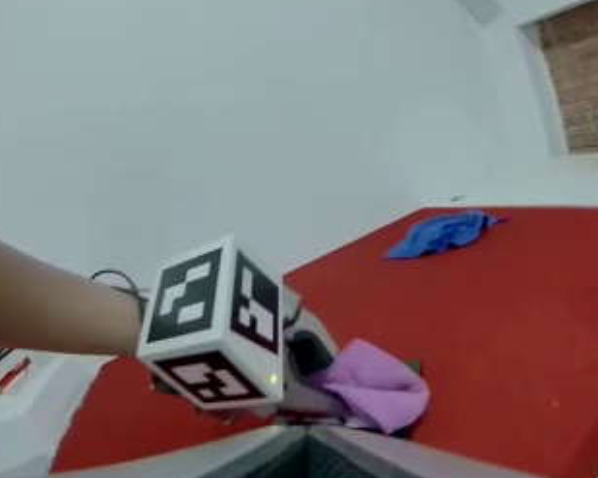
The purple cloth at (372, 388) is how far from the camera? 24.1 cm.
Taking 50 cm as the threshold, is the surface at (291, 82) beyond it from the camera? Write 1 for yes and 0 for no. 1
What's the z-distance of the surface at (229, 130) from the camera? 82.5 cm.
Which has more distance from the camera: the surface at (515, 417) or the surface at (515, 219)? The surface at (515, 219).
